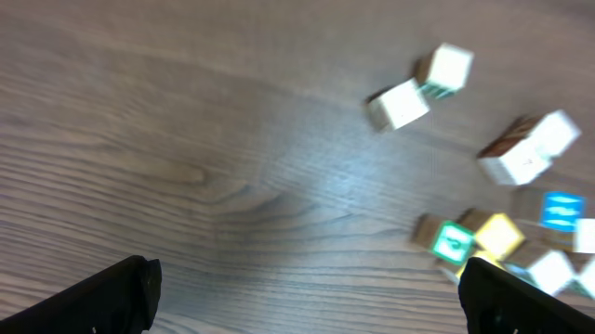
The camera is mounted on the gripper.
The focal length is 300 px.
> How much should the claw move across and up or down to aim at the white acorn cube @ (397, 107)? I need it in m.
0.081 right, then 0.009 up
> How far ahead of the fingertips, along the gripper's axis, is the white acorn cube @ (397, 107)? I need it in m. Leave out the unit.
0.172
